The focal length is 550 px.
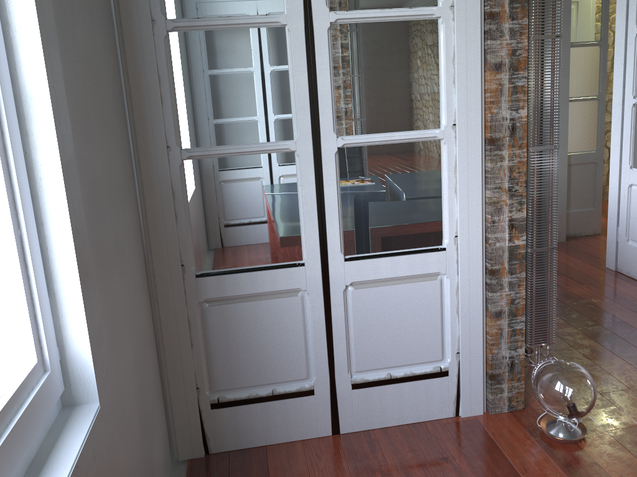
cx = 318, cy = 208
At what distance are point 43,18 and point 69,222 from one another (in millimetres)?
410

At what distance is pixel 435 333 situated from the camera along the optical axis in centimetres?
220

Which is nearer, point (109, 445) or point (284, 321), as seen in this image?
point (109, 445)

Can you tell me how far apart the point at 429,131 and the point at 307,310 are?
816mm

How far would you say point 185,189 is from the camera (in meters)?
1.95

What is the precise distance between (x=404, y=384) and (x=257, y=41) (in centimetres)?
143

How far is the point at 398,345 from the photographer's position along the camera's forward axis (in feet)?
7.16

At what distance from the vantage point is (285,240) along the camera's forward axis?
2036mm

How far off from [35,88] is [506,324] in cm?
185

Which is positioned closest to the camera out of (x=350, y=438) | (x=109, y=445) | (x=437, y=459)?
(x=109, y=445)

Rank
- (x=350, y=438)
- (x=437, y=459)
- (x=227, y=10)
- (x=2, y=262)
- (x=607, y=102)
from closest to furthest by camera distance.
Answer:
(x=2, y=262) → (x=227, y=10) → (x=437, y=459) → (x=350, y=438) → (x=607, y=102)

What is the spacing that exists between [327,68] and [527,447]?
1.57m

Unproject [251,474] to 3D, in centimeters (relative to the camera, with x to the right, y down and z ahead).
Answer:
(-25, 97, 201)

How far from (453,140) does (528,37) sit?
0.45 m

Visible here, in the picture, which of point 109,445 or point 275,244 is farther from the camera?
point 275,244

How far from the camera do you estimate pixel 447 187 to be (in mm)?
2075

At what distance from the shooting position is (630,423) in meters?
2.15

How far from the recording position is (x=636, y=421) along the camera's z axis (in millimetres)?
2161

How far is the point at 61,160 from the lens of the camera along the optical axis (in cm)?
112

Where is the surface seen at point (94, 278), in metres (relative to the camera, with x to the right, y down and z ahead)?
(-0.52, 0.16, 1.28)

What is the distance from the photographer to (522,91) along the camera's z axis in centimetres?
202

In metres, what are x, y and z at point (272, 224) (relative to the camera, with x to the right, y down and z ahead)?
(-0.17, 0.06, 2.02)

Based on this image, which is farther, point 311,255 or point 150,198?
point 311,255
